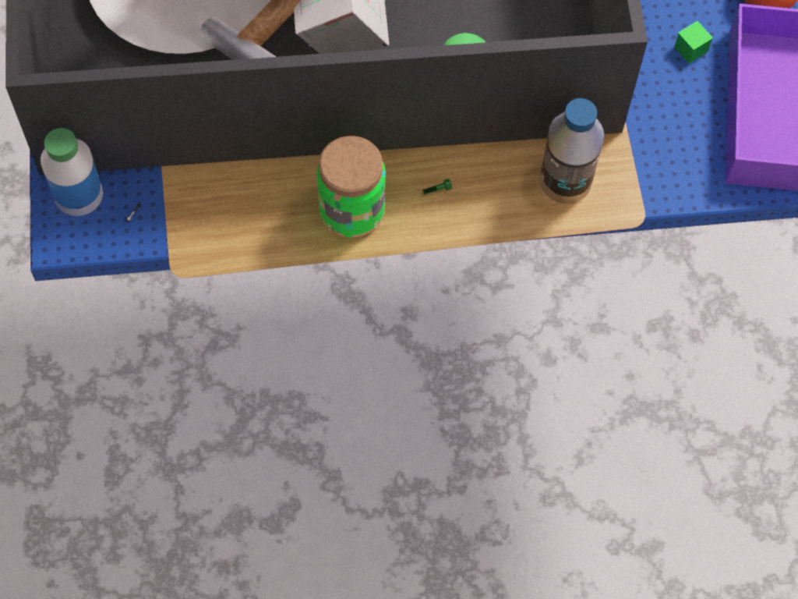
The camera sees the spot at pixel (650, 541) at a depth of 2.5 m.
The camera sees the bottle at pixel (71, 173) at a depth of 1.6 m.
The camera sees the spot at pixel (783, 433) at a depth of 2.5 m.
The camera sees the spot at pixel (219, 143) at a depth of 1.6 m.
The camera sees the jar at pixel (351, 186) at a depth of 1.5 m.
